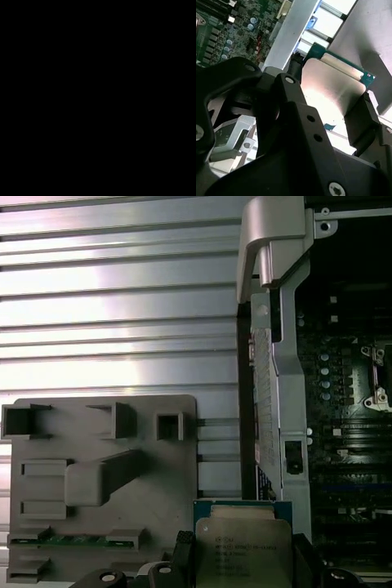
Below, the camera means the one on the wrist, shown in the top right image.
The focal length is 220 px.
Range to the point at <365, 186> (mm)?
The depth is 80 mm.
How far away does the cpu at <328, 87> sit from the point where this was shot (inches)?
Roughly 5.9 in.
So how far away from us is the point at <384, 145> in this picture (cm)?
The point at <384, 145> sits about 10.6 cm away.
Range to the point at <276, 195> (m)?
I'd estimate 0.065 m.
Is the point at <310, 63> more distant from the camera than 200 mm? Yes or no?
No.
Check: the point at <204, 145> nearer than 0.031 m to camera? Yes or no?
No.
